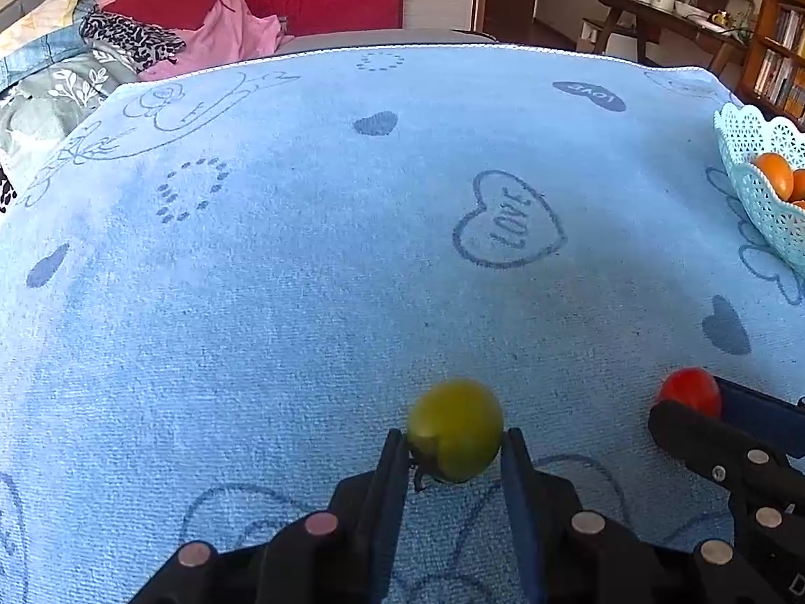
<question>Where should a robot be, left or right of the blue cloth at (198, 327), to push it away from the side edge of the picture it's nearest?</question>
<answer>left</answer>
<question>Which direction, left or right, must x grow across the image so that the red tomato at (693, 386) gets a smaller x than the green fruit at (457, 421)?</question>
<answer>left</answer>
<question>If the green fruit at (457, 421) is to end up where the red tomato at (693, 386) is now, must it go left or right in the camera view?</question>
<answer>right</answer>
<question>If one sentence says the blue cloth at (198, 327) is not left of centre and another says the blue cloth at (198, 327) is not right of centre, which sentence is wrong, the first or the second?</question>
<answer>the first</answer>
